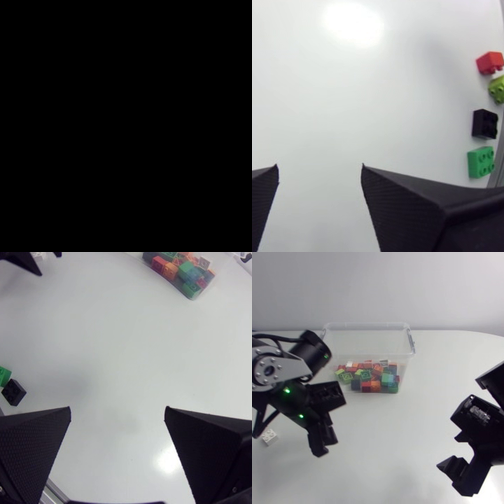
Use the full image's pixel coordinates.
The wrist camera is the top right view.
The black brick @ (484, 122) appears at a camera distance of 22 centimeters.
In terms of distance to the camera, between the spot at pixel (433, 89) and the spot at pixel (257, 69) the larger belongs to the spot at pixel (433, 89).
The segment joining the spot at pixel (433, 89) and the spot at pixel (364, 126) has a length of 9 centimeters.
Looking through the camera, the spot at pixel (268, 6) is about 19 centimeters away.
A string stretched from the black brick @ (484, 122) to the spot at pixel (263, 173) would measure 24 centimeters.
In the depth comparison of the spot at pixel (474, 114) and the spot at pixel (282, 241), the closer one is the spot at pixel (282, 241).
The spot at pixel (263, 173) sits 8 centimeters from the camera.
